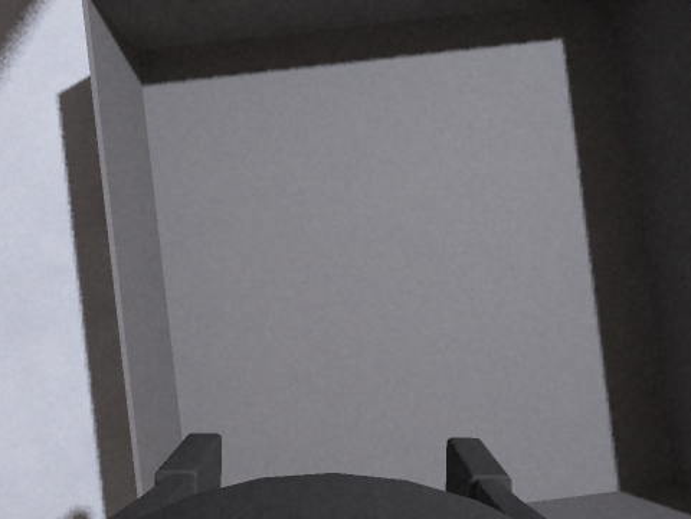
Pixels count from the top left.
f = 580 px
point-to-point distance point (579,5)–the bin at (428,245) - 17.7 centimeters
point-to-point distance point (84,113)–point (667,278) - 36.4 centimeters
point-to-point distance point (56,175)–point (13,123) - 4.1 centimeters
